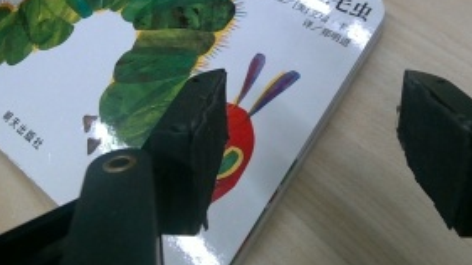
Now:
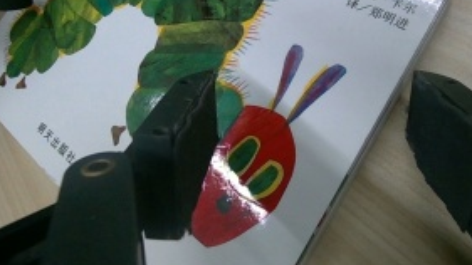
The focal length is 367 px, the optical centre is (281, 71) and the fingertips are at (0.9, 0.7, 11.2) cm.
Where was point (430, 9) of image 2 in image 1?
[368, 32]
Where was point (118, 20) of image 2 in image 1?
[96, 23]
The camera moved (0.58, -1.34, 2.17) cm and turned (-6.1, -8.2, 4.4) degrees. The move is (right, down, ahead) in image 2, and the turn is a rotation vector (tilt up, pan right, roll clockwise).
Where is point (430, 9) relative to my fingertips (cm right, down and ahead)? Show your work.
Match in image 1: (368, 32)
Lens distortion: small
With the camera's turn undone = (368, 32) rotated by (6.1, 8.2, -4.4) degrees = (423, -20)
Shift in y = -20 - 9 = -29 px
Pixels from centre = -20 - 71 = -91 px
Depth = (focal length * move down - pixels from centre * move ahead) / shift = (367 * (-1.34) - (-91) * 2.17) / (-29) = (-491.78 - (-197.47)) / (-29) = -294.31 / (-29) = 10.1 cm
Right of the camera = (x - centre x) * depth / focal length = (430 - 281) * 10.1 / 367 = 4.1 cm
Down from the camera = (y - centre y) * depth / focal length = (9 - 71) * 10.1 / 367 = -1.7 cm
Offset = (right, down, depth) - fingertips = (4.1, -1.7, 10.1) - (0.9, 0.7, 11.2) = (3.2, -2.4, -1.1) cm
If I closed now, would that point be between the fingertips? no
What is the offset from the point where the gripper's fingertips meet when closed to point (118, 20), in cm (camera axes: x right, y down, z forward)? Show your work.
Match in image 1: (96, 23)
Lens distortion: small
With the camera's turn undone = (96, 23) rotated by (6.1, 8.2, -4.4) degrees = (151, -1)
Shift in x = 151 - 118 = 33 px
Pixels from centre = 151 - 281 = -130 px
Depth = (focal length * move right - pixels from centre * move ahead) / shift = (367 * 0.58 - (-130) * 2.17) / 33 = (212.86 - (-282.1)) / 33 = 494.96 / 33 = 15.0 cm
Right of the camera = (x - centre x) * depth / focal length = (118 - 281) * 15.0 / 367 = -6.7 cm
Down from the camera = (y - centre y) * depth / focal length = (20 - 71) * 15.0 / 367 = -2.1 cm
Offset = (right, down, depth) - fingertips = (-6.7, -2.1, 15.0) - (0.9, 0.7, 11.2) = (-7.6, -2.8, 3.8) cm
If I closed now, would that point be between the fingertips? no
